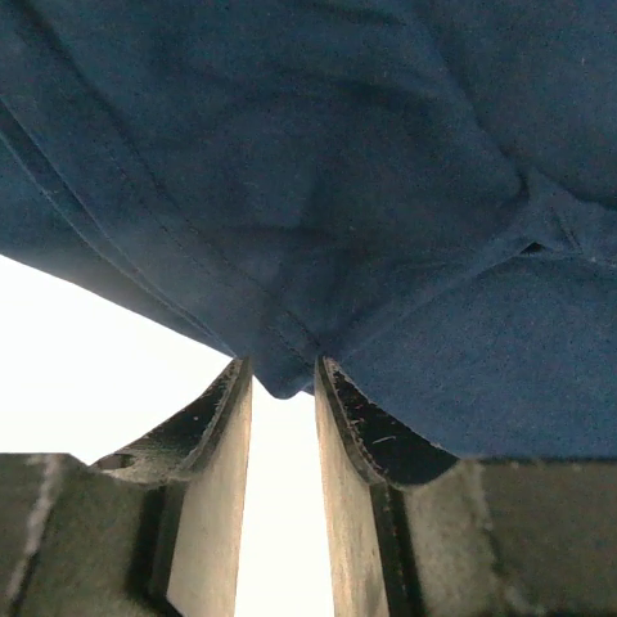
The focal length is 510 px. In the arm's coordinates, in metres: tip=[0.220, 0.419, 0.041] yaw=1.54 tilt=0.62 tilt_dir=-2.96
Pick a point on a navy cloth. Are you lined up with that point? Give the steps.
Navy cloth: at (432, 196)
Spot straight below the gripper: (290, 343)
Error right in the image ≈ 0.043 m
Error up in the image ≈ 0.048 m
Image right, in the arm's axes = (cos(yaw), sin(yaw)) = (cos(1.54), sin(1.54)) = (0.031, 1.000)
Image up, in the arm's axes = (-sin(yaw), cos(yaw)) = (-1.000, 0.031)
Move = error right × image right + error up × image up = 0.043 × (0.031, 1.000) + 0.048 × (-1.000, 0.031) = (-0.047, 0.044) m
New position = tip + move = (0.220, 0.419) + (-0.047, 0.044) = (0.173, 0.463) m
Distance to move = √((-0.047)² + 0.044²) = 0.064 m
Lined up (within 0.02 m)? 0.064 ≥ 0.02, so no
